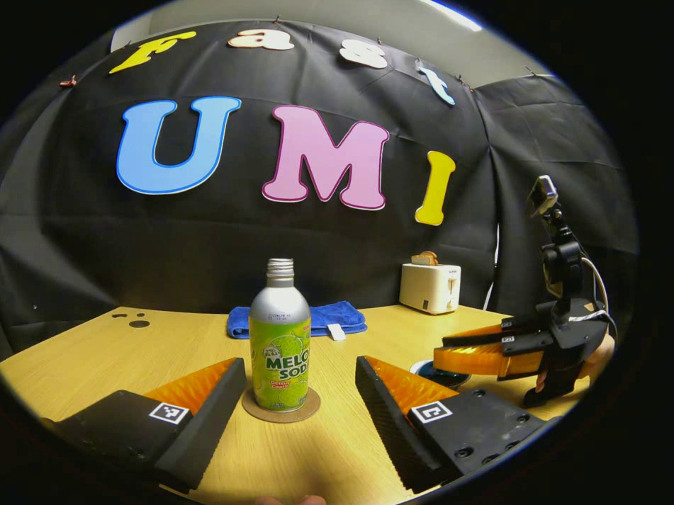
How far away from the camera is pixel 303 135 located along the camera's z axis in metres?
0.518

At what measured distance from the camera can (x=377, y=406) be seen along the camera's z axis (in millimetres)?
90

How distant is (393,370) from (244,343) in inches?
14.41

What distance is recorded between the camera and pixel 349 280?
63.9 centimetres

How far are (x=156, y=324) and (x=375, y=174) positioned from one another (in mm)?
719

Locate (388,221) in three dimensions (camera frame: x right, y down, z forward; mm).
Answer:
(155, -105, 664)

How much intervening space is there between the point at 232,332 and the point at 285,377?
0.263 meters

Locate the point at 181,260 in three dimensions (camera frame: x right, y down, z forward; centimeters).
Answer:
(-37.4, 2.0, 45.5)

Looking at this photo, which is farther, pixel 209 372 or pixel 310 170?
pixel 310 170

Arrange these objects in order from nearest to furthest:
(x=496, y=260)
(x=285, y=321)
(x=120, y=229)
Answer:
(x=285, y=321) < (x=120, y=229) < (x=496, y=260)

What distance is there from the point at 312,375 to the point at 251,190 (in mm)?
461

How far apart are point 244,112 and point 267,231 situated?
376 millimetres

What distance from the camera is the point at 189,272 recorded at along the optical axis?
1.534 ft

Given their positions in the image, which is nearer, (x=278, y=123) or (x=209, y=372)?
(x=209, y=372)

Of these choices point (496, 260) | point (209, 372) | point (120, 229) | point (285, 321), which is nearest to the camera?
point (209, 372)

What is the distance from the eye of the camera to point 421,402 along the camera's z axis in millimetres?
79

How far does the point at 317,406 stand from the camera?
214 millimetres

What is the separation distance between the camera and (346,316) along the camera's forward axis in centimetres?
51.5

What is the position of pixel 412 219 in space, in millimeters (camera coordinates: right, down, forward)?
(243, -120, 695)

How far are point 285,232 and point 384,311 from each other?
1.277 feet

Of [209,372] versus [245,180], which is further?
[245,180]

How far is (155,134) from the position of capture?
0.356 metres

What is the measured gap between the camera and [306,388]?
0.701ft
